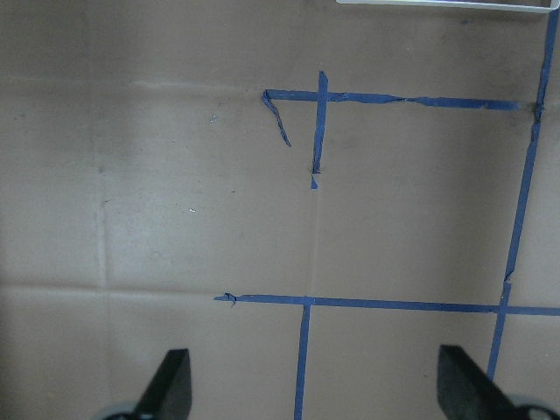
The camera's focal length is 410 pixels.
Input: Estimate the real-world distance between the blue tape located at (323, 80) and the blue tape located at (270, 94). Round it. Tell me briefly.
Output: Close to 6 centimetres.
